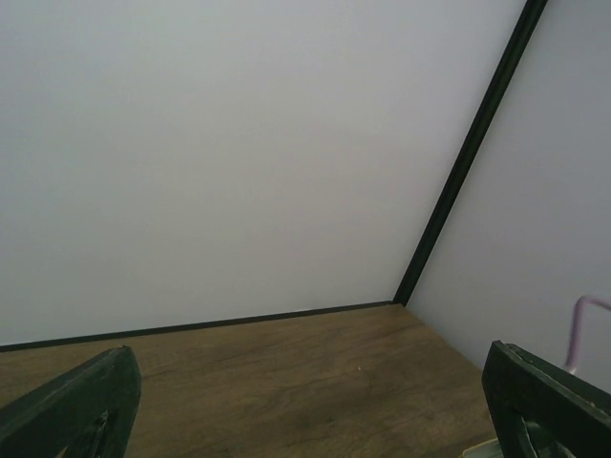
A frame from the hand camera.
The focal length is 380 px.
Relative to the camera, pixel (x=315, y=353) sits at a depth of 705 millimetres.
Relative to the camera, pixel (x=498, y=174) sits at a depth of 863 millimetres.
Relative to the camera, pixel (x=410, y=55) sits at a depth of 695 millimetres.
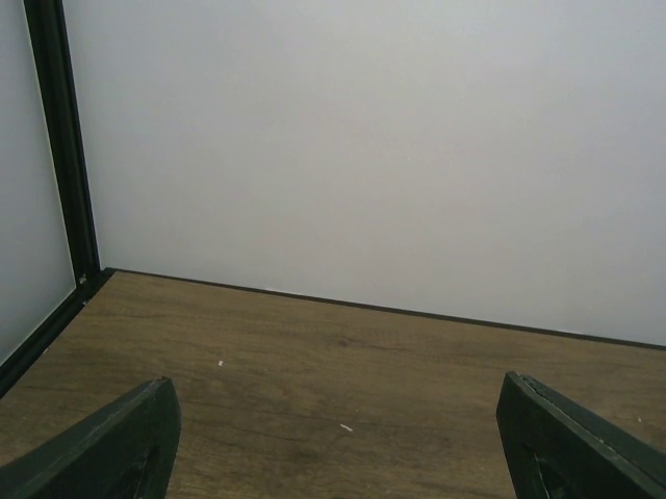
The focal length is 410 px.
Relative to the camera, pixel (x=50, y=394) sits at a depth of 453 millimetres.
Relative to the camera, pixel (x=486, y=198) sits at a depth of 629 millimetres.
Relative to the camera, pixel (x=426, y=385) sits at a depth of 563 millimetres.
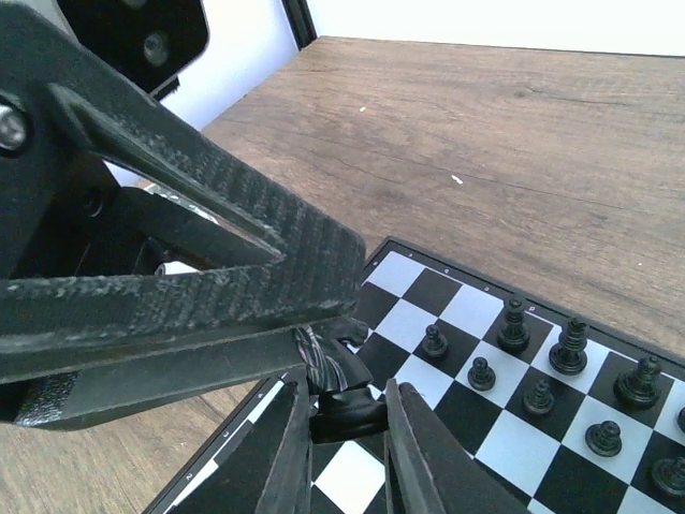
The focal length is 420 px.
Relative to the camera, pixel (x=599, y=452) sits at a depth of 206 millimetres.
Relative to the camera, pixel (x=513, y=439) sits at a depth of 223 millimetres.
Relative to the camera, pixel (x=479, y=309) sits at a depth of 279 millimetres.
